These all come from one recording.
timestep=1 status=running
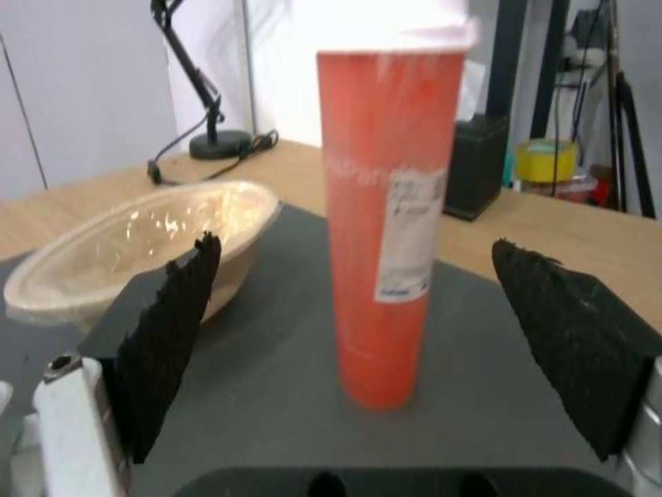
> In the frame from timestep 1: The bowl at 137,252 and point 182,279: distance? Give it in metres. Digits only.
0.246
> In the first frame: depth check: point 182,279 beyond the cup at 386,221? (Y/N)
N
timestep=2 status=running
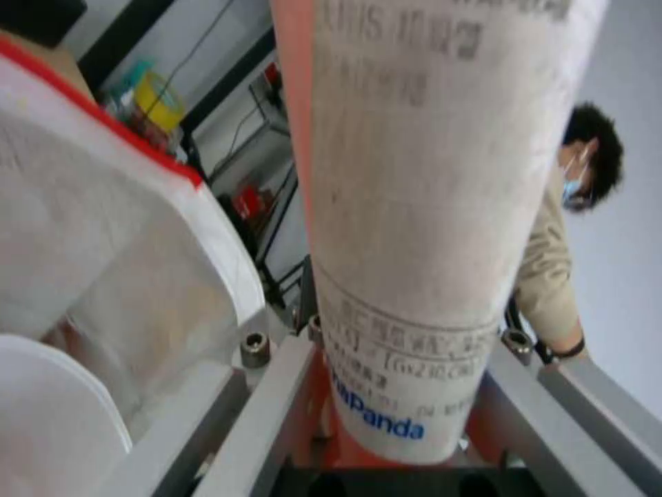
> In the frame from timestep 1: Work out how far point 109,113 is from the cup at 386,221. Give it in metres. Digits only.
1.170
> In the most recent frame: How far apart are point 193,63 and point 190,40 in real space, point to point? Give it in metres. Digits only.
0.102
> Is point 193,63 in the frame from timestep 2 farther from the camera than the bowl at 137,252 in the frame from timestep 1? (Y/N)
Y
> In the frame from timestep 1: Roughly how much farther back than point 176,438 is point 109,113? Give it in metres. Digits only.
0.832
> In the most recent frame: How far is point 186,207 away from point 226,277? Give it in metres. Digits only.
0.055
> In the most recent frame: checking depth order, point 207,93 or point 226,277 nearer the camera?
point 226,277
